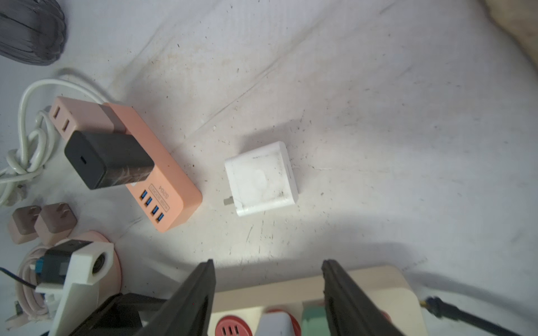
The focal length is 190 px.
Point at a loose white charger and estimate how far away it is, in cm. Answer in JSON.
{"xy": [261, 178], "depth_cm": 16.9}
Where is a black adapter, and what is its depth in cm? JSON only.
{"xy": [107, 160], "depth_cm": 16.3}
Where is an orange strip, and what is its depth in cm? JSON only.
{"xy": [163, 186], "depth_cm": 20.2}
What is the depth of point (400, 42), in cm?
16.1
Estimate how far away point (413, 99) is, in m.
0.159
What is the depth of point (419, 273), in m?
0.162
